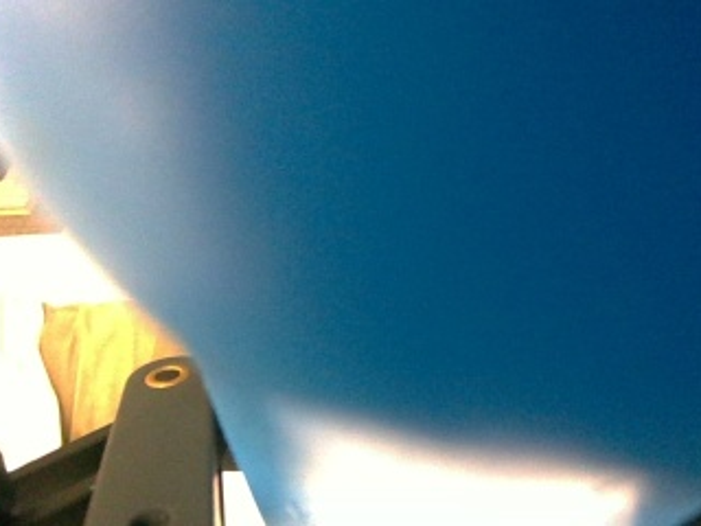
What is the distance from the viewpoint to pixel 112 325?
41.7 centimetres

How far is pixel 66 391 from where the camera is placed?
380 mm

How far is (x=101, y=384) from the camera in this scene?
1.282ft

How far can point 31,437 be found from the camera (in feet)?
1.092

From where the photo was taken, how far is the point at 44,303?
0.435m

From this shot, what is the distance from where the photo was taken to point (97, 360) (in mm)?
396

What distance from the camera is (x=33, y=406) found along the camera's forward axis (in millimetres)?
346

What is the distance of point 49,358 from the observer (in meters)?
0.384

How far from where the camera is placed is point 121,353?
404 millimetres
